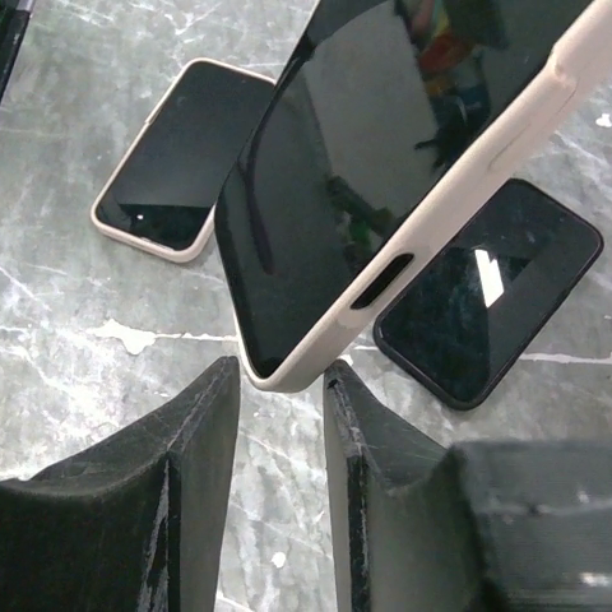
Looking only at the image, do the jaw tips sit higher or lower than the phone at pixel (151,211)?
Lower.
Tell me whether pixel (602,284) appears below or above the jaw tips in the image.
Above.
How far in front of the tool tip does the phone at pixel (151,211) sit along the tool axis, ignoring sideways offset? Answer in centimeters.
18.6 centimetres.
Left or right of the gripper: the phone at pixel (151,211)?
Left.
